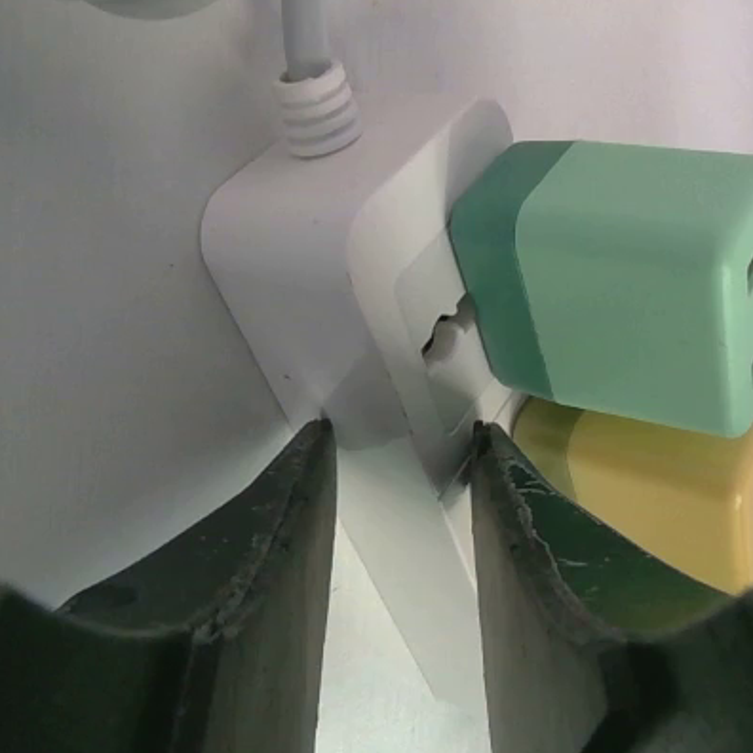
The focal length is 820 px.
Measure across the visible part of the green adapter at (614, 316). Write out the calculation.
Actual size ≈ 4.2 cm
Edge pixels: (607, 411), (629, 147)
Size in pixels = √((629 - 607)² + (411 - 147)²) = 265 px
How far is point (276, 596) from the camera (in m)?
0.08
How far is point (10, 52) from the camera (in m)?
0.10
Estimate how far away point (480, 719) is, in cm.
23.7
